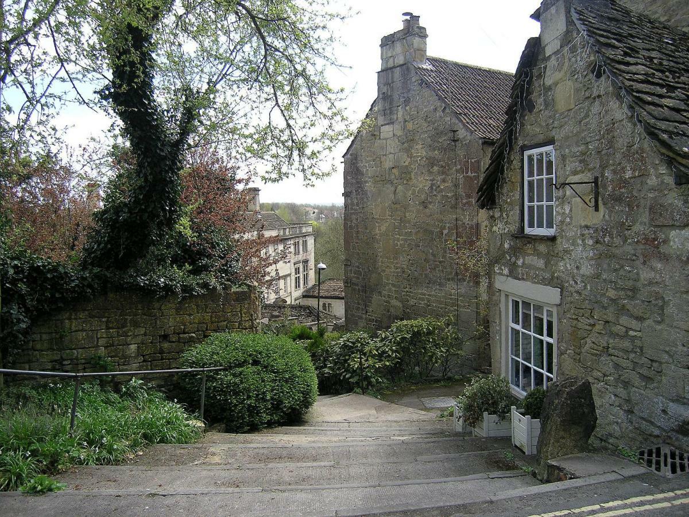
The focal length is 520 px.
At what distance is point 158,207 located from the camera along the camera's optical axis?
9227 mm

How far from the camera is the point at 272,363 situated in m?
8.27

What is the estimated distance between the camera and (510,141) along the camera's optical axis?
759cm

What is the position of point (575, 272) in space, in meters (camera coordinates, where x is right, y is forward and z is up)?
(2.71, 6.10, -0.16)

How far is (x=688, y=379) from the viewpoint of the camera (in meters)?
4.55

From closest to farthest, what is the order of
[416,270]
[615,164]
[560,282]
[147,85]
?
[615,164] < [560,282] < [147,85] < [416,270]

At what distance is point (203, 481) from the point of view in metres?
4.84

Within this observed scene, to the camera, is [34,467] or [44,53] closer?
[34,467]

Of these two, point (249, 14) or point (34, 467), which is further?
point (249, 14)

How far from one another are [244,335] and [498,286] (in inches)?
175

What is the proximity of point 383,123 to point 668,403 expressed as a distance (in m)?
12.6

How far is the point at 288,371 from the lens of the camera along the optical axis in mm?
8289

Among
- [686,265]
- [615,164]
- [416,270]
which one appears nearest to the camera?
[686,265]

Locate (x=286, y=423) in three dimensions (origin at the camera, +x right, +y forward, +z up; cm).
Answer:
(-92, 827, -262)

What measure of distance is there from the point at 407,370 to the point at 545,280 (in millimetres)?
6406

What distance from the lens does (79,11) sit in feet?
21.2

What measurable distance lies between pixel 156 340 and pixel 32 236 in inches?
261

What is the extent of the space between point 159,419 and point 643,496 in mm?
5270

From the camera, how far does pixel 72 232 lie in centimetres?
1477

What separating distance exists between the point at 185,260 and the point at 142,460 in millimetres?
5939

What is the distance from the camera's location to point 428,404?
10.3 metres

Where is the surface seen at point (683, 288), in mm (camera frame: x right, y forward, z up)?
(2973, 4566, -264)

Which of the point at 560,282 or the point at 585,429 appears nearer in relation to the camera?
the point at 585,429
